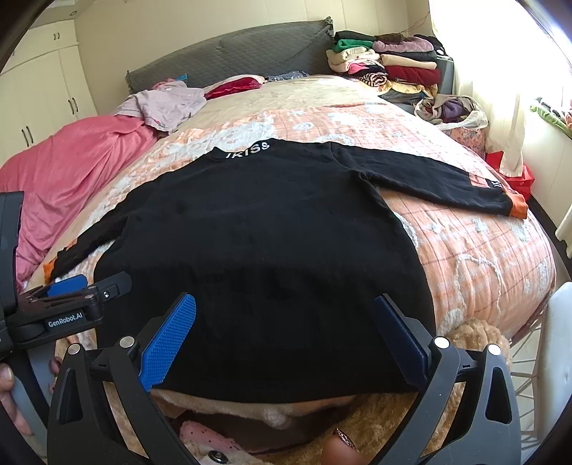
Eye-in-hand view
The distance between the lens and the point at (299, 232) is 25.1 centimetres.
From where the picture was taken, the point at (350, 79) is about 132.9 centimetres away.
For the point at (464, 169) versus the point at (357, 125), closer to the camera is the point at (464, 169).
